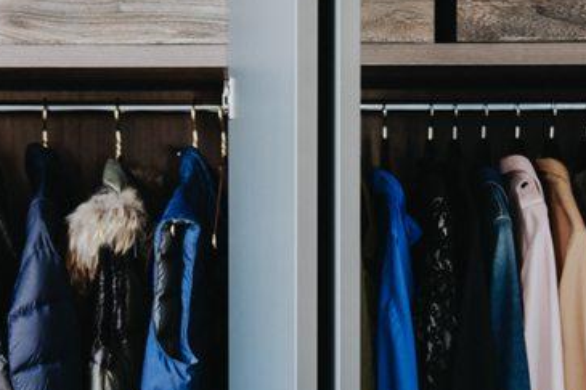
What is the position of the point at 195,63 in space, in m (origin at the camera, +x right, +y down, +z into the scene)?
(-0.16, -0.21, 1.13)

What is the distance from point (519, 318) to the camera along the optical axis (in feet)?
3.56

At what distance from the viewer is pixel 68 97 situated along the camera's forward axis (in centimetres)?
143

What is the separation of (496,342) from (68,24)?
847 millimetres

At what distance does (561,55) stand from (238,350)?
69 cm

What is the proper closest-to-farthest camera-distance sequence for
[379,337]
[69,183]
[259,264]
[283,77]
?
[283,77], [259,264], [379,337], [69,183]

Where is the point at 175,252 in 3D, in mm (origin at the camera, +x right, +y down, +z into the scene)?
(-193, 95, 1140)

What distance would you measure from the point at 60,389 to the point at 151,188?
0.44 meters

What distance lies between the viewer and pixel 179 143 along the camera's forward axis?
1.47 meters

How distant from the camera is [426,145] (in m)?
1.44

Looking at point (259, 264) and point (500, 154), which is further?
point (500, 154)

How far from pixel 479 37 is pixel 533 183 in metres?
0.25

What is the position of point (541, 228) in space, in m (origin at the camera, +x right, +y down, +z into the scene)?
(0.39, 0.05, 1.13)

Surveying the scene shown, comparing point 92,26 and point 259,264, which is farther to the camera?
point 92,26

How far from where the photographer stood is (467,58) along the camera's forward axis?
1138mm

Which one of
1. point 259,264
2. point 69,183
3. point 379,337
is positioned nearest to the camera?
point 259,264

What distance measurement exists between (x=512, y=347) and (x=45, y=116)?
935 mm

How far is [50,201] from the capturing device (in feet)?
3.83

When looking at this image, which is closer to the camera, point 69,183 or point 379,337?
point 379,337

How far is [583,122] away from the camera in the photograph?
1532mm

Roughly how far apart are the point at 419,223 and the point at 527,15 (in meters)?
0.38

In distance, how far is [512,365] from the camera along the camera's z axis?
1077 mm

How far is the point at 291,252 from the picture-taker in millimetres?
540
